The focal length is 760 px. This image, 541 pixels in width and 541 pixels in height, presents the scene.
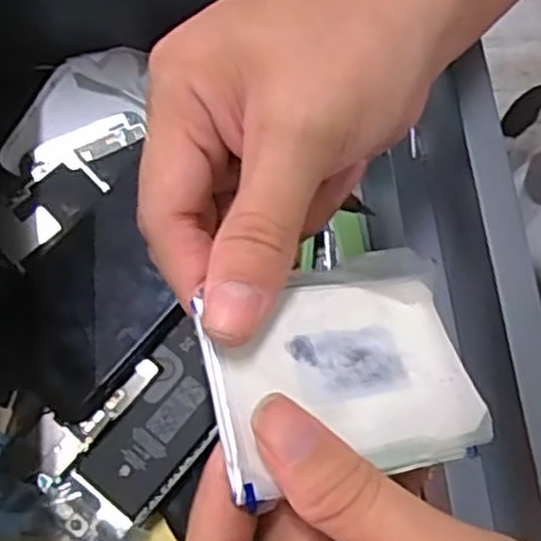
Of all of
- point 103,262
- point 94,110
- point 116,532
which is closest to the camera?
point 116,532

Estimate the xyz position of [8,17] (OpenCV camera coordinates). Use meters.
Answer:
(-0.147, -0.143, 0.430)

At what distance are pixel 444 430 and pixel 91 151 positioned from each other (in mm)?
278

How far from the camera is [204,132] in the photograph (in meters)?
0.23

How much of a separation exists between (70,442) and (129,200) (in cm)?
13.2

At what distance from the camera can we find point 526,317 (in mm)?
337

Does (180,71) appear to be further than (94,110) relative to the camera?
No

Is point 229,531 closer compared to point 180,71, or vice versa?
point 229,531

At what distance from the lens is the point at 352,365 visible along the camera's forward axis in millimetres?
238

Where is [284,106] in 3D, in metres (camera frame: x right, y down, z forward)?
(0.004, -0.047, 0.220)

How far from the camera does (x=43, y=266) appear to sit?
0.40m

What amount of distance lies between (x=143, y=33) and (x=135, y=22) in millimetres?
12

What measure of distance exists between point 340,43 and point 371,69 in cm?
1.2

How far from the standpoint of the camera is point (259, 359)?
0.23 m

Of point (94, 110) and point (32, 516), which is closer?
point (32, 516)

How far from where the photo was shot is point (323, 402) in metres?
0.23

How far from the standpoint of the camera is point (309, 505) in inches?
7.93

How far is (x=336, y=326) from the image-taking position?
242 millimetres

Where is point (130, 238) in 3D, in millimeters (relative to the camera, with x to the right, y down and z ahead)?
(-74, -17, 402)

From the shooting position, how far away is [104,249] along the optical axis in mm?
401

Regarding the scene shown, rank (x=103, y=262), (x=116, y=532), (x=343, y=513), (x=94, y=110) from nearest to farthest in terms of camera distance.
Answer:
(x=343, y=513) < (x=116, y=532) < (x=103, y=262) < (x=94, y=110)

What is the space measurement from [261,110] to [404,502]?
0.385ft

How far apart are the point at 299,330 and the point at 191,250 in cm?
4.2
